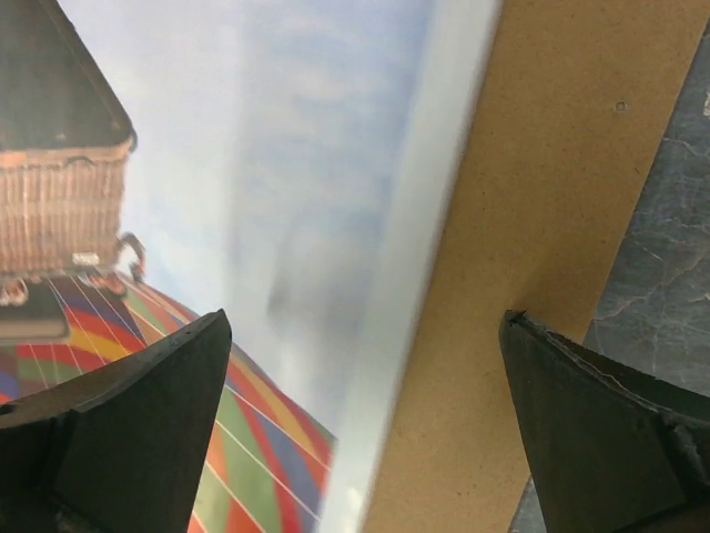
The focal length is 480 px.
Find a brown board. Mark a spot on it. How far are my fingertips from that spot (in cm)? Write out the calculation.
Where the fingertips would meet: pixel (364, 322), depth ≈ 15.0 cm
Brown board: pixel (591, 58), depth ≈ 14.1 cm
Forward = object depth - fingertip depth = 14.1 - 15.0 = -0.9 cm
Right of the fingertips ≈ 6.8 cm
Down from the fingertips ≈ -7.9 cm
Total distance = sqrt(forward^2 + right^2 + down^2) = sqrt((-0.9)^2 + 6.8^2 + (-7.9)^2) = 10.5 cm
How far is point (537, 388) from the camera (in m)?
0.117
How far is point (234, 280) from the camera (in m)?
0.176
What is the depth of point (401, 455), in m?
0.182
